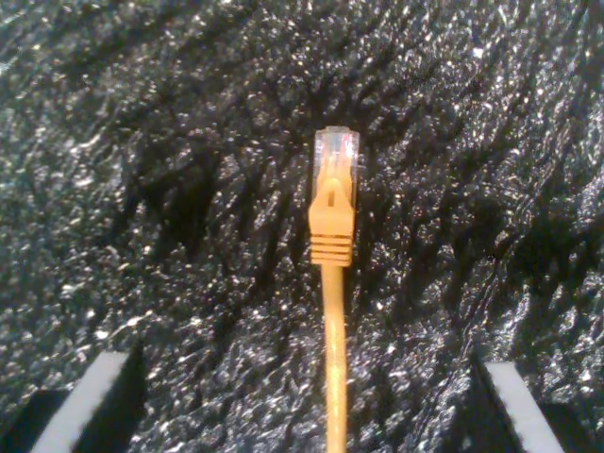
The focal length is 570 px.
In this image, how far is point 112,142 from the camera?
0.158 m

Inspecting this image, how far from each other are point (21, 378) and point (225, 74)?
11.3 centimetres

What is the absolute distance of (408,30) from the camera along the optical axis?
0.498 feet

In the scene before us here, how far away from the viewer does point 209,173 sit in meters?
0.162

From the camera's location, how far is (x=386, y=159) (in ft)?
0.528

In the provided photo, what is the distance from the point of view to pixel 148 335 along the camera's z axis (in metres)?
0.176

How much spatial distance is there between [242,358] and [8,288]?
0.234 feet

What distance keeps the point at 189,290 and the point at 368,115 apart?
0.242 ft

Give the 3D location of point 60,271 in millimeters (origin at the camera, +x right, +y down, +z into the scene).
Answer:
(-72, 14, 169)

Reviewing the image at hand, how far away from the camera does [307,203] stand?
16.5cm

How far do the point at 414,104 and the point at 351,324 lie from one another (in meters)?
0.068

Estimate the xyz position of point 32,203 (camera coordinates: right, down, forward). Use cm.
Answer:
(-7.7, -0.6, 16.2)

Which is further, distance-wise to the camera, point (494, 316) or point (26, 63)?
point (494, 316)

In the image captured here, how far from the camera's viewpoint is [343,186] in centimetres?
15.2

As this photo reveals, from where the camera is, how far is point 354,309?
175 millimetres

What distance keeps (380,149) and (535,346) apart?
0.079 meters

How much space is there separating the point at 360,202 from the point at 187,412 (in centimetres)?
8.7

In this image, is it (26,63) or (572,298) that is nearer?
(26,63)

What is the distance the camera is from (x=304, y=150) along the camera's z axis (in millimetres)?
160

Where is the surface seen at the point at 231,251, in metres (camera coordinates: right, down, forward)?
(-0.023, 0.008, 0.170)
